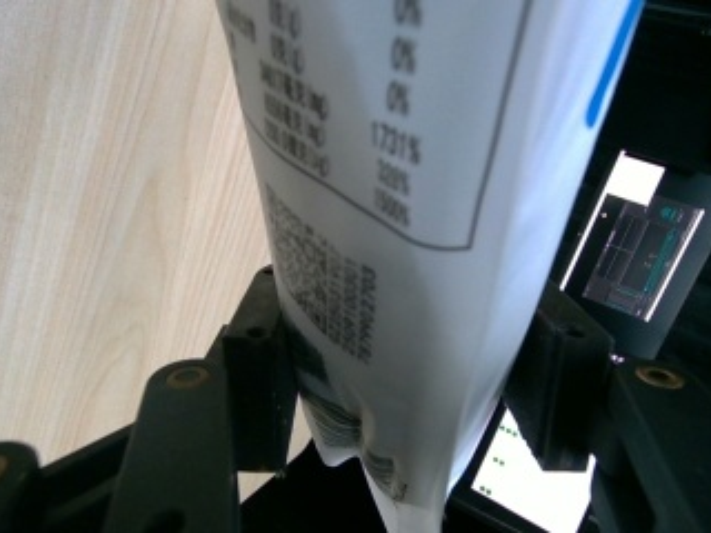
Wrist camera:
Input: whats closer to the camera the spot at pixel (x=285, y=374) or the spot at pixel (x=67, y=360)
Output: The spot at pixel (x=285, y=374)
Input: At what distance from the camera does the spot at pixel (x=209, y=136) appear? In centimeters, please.
Output: 23.2 cm
Input: Let me know whether the spot at pixel (x=618, y=163) is farther from the camera than 230 cm. Reply YES or NO.
Output: NO
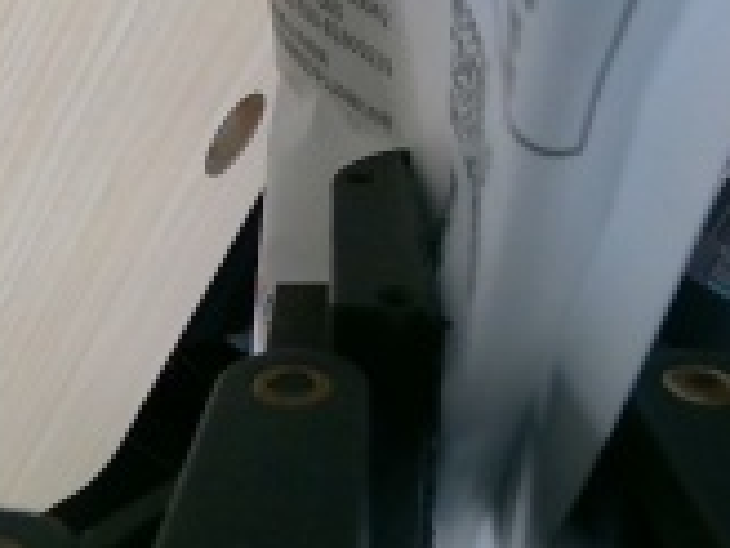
Input: whats closer to the camera the spot at pixel (x=224, y=216) or the spot at pixel (x=162, y=104)
Output: The spot at pixel (x=162, y=104)
Input: At what distance from the camera does the spot at pixel (x=206, y=492) appear? In centimeters, please.
Output: 6.5 cm
Input: Let me know whether the spot at pixel (x=73, y=287) is farther from the camera than 60 cm. Reply YES or NO.
Output: NO
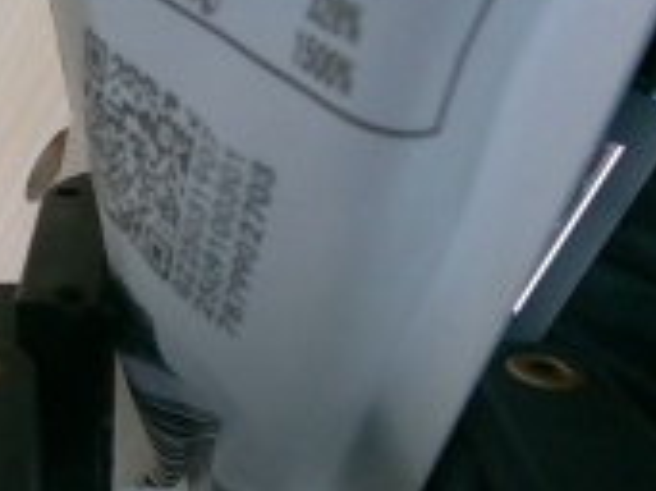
Input: whats closer to the camera the spot at pixel (x=646, y=228) or the spot at pixel (x=55, y=335)
Output: The spot at pixel (x=55, y=335)
Input: At what distance from the camera does the spot at pixel (x=347, y=454) appear? In centimeters, please.
Output: 8.1 cm
Input: Let me know whether the spot at pixel (x=324, y=450) is farther from the camera than 10 cm. Reply YES or NO.
Output: NO
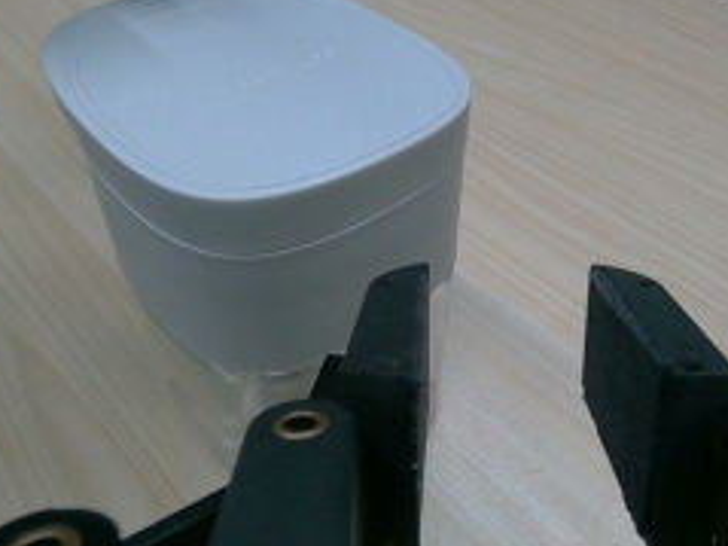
Input: whats closer to the camera the spot at pixel (x=568, y=510) or the spot at pixel (x=540, y=227)
Output: The spot at pixel (x=568, y=510)
Input: At what distance from the camera does the spot at pixel (x=379, y=480) appear? In centimeters, please.
Output: 6.8 cm
Input: Let me know whether the spot at pixel (x=315, y=96) is farther from the camera than 20 cm. Reply YES or NO.
Output: NO
